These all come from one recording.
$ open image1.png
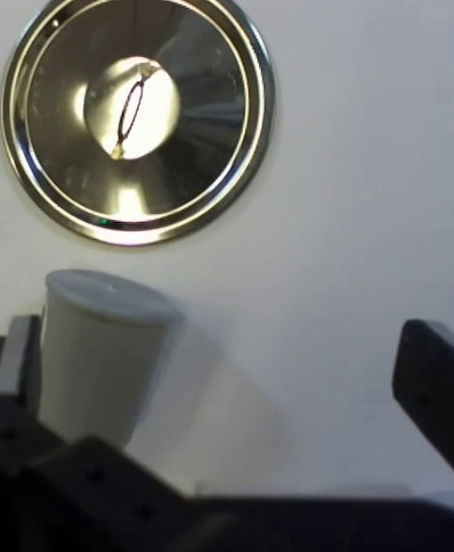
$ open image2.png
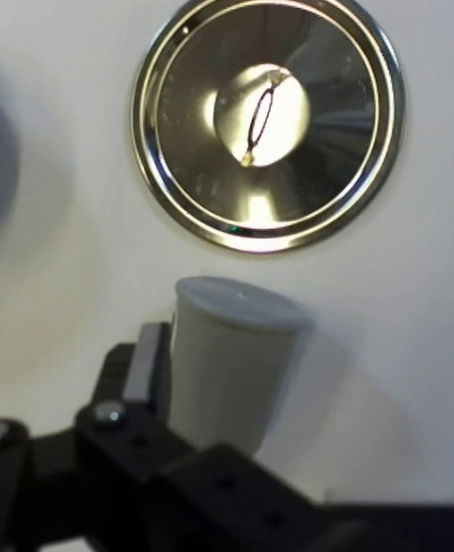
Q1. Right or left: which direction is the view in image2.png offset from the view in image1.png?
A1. Left.

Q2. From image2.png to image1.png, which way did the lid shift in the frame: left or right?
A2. Left.

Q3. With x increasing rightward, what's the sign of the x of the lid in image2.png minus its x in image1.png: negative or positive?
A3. Positive.

